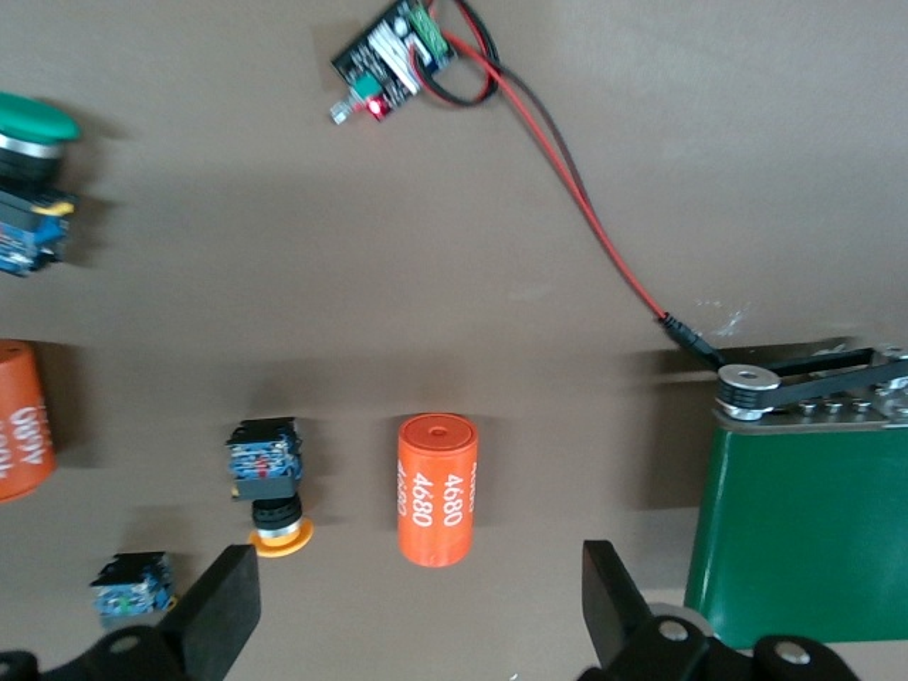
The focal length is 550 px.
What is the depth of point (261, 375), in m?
0.323
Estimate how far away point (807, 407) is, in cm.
27.8
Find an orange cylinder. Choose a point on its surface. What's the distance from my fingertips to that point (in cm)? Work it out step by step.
Where the fingertips would meet: at (424, 554), depth ~ 16.4 cm
Orange cylinder: at (436, 443), depth ~ 30.6 cm
Ahead = object depth - fingertip depth = 30.6 - 16.4 = 14.2 cm
Right of the fingertips ~ -0.2 cm
Down from the fingertips ~ -0.9 cm
Total distance = sqrt(ahead**2 + right**2 + down**2) = sqrt(14.2**2 + (-0.2)**2 + (-0.9)**2) = 14.2 cm
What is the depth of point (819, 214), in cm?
30.4
